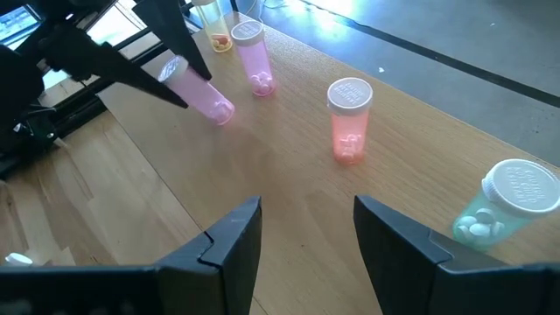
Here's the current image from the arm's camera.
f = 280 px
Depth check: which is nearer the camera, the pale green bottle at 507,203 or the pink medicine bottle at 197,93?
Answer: The pale green bottle is closer to the camera.
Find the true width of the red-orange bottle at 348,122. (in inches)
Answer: Somewhere near 0.9 inches.
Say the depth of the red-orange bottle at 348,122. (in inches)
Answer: I'd say 6.8 inches.
